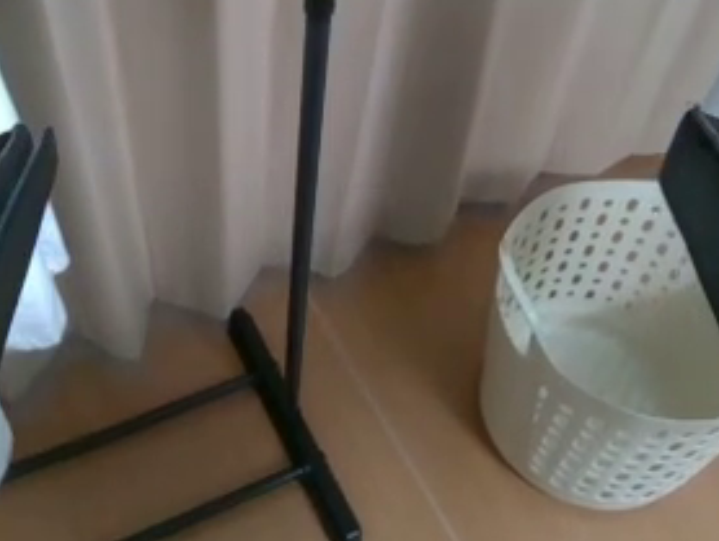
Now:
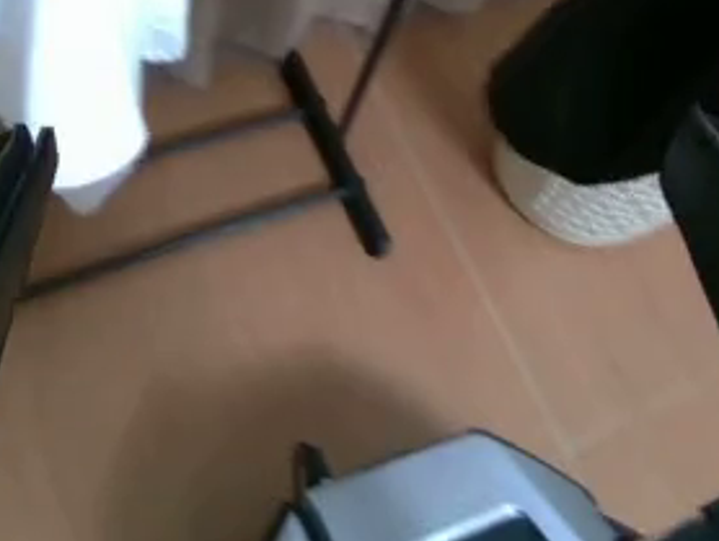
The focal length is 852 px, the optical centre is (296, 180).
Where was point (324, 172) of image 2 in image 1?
[280, 449]
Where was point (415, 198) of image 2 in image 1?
[390, 468]
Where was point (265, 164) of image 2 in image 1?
[211, 447]
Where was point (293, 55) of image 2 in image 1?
[239, 314]
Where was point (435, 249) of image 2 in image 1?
[420, 532]
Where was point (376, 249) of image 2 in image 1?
out of view
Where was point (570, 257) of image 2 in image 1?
[591, 527]
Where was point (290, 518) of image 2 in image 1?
out of view
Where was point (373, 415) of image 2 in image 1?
out of view
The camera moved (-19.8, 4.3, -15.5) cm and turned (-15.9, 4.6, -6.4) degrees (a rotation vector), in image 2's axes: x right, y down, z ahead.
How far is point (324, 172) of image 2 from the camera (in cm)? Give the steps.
In image 1: (280, 449)
Lens distortion: small
With the camera's turn undone = (280, 449) rotated by (15.9, -4.6, 6.4) degrees = (197, 198)
Disparity in x = 197 - 324 = -127 px
Pixels from centre = 197 - 296 = -99 px
Depth = (focal length * move right - pixels from centre * move ahead) / disparity = (852 * (-19.8) - (-99) * (-15.5)) / (-127) = (-16869.6 - 1534.5) / (-127) = -18404.1 / (-127) = 144.9 cm
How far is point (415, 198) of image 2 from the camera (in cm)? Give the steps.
In image 1: (390, 468)
Lens distortion: small
With the camera's turn undone = (390, 468) rotated by (15.9, -4.6, 6.4) degrees = (300, 225)
Disparity in x = 300 - 415 = -115 px
Pixels from centre = 300 - 296 = 4 px
Depth = (focal length * move right - pixels from centre * move ahead) / disparity = (852 * (-19.8) - 4 * (-15.5)) / (-115) = (-16869.6 - (-62)) / (-115) = -16807.6 / (-115) = 146.2 cm
